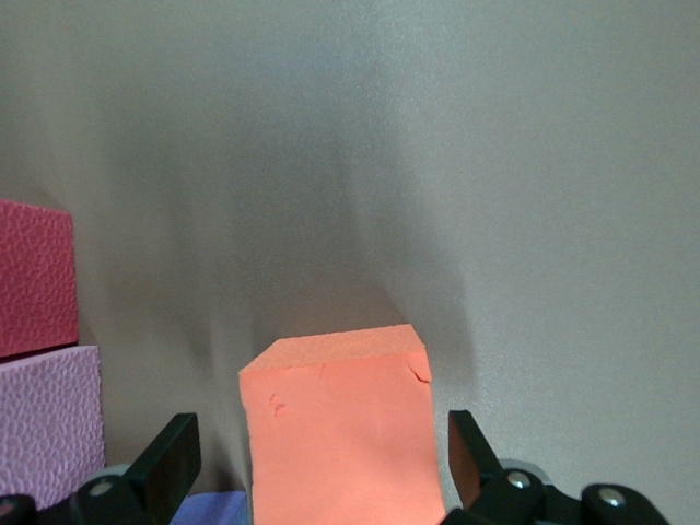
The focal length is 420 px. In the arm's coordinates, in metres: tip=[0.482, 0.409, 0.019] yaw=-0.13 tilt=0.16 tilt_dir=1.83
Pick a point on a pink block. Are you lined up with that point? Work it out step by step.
Pink block: at (51, 440)
Going straight down, the gripper lands at: (324, 418)
Offset right in the picture ≈ -0.104 m
Offset up in the picture ≈ -0.007 m
Picture right, in the arm's axes = (cos(yaw), sin(yaw)) = (cos(-0.13), sin(-0.13)) = (0.992, -0.130)
Picture up, in the arm's axes = (-sin(yaw), cos(yaw)) = (0.130, 0.992)
Move = offset right × picture right + offset up × picture up = -0.104 × (0.992, -0.130) + (-0.007) × (0.130, 0.992) = (-0.104, 0.007) m
Target = tip + move = (0.482, 0.409) + (-0.104, 0.007) = (0.378, 0.416) m
Distance to move = √((-0.104)² + 0.007²) = 0.104 m
Lined up (within 0.02 m)? 0.104 ≥ 0.02, so no
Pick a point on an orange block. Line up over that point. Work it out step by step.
Orange block: at (339, 404)
Going straight down, the gripper lands at: (324, 418)
Offset right in the picture ≈ 0.009 m
Offset up in the picture ≈ 0.017 m
Picture right, in the arm's axes = (cos(yaw), sin(yaw)) = (cos(-0.13), sin(-0.13)) = (0.992, -0.130)
Picture up, in the arm's axes = (-sin(yaw), cos(yaw)) = (0.130, 0.992)
Move = offset right × picture right + offset up × picture up = 0.009 × (0.992, -0.130) + 0.017 × (0.130, 0.992) = (0.011, 0.016) m
Target = tip + move = (0.482, 0.409) + (0.011, 0.016) = (0.493, 0.425) m
Distance to move = √(0.011² + 0.016²) = 0.019 m
Lined up already (within 0.02 m)? 0.019 < 0.02, so yes
